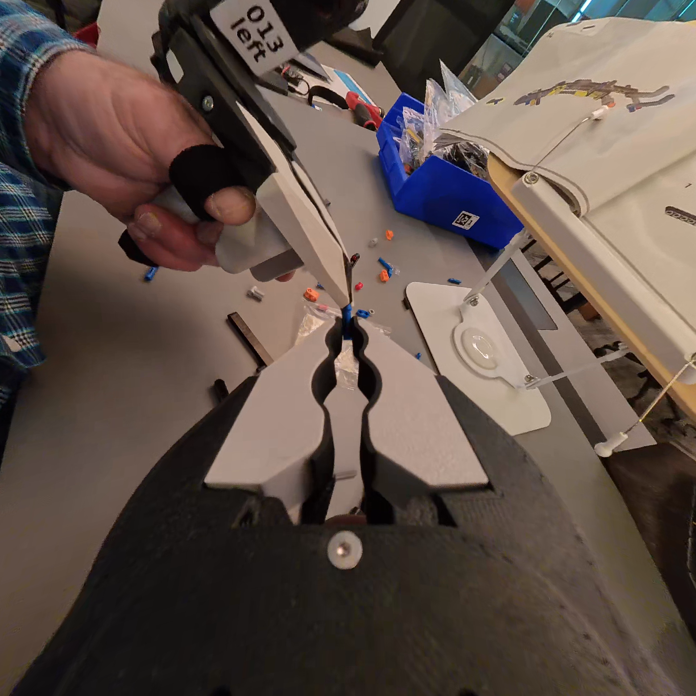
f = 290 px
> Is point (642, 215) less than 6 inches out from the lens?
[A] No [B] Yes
A
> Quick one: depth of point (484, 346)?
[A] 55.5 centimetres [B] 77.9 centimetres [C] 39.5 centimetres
C
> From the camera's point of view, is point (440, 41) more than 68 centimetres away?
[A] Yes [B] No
A
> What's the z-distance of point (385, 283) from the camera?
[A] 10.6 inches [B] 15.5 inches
B
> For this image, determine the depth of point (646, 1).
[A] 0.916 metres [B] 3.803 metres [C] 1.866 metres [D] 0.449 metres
B
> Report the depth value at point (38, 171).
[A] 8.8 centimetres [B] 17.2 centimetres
B
